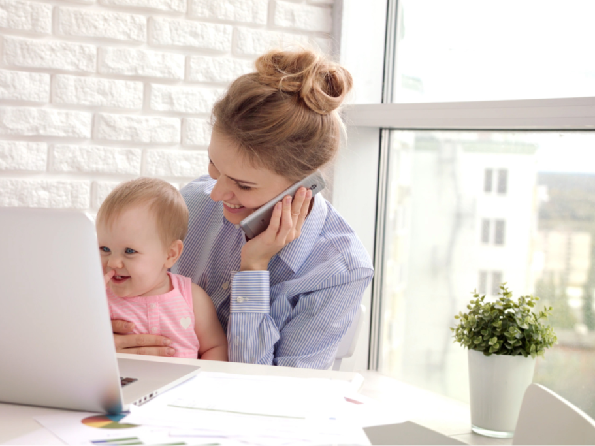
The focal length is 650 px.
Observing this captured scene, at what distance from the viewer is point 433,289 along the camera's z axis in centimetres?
227

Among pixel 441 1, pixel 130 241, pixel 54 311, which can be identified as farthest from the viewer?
pixel 441 1

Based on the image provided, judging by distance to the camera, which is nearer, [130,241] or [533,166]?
[130,241]

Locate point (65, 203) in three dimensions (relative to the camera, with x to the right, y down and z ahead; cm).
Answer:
(-71, -6, 197)

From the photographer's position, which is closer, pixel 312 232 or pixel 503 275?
pixel 312 232

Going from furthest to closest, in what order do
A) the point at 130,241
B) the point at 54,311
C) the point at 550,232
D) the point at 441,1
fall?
the point at 441,1, the point at 550,232, the point at 130,241, the point at 54,311

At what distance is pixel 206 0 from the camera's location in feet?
6.86

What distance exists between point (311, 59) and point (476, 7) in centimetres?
94

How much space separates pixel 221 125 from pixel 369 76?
1.08 metres

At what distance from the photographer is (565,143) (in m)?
1.83

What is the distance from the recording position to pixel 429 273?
2279 millimetres

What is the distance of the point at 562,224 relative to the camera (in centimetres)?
185

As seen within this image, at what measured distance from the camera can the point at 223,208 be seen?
1609 mm

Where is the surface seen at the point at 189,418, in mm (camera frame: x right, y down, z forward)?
(-124, 223, 739)

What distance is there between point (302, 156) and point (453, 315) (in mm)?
1018

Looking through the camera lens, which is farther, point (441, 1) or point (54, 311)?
point (441, 1)

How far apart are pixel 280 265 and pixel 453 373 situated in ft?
3.25

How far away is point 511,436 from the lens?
5.87ft

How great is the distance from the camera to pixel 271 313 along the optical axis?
4.69 ft

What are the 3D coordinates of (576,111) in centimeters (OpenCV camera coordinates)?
(71, -28, 166)

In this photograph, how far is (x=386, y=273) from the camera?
2.45 metres

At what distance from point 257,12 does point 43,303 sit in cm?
171

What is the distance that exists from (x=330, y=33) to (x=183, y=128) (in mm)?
657
